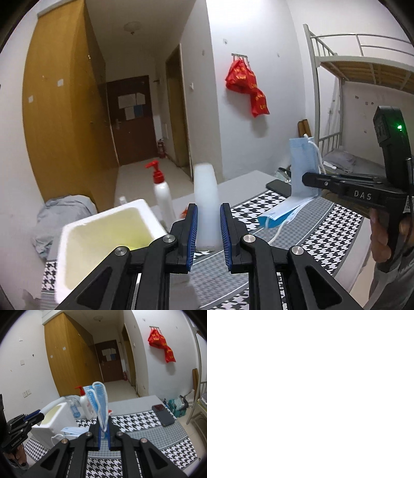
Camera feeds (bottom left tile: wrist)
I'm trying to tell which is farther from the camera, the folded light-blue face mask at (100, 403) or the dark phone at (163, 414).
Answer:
The dark phone.
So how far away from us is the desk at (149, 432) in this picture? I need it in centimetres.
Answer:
About 27.0 cm.
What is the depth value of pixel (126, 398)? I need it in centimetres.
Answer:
About 213.7 cm.
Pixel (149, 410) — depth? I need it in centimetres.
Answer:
About 38.9 cm.
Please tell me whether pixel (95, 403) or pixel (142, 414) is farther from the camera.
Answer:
Pixel (142, 414).
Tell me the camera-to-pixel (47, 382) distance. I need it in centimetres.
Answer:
About 128.3 cm.
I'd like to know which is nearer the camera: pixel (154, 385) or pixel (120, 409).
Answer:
Pixel (120, 409).
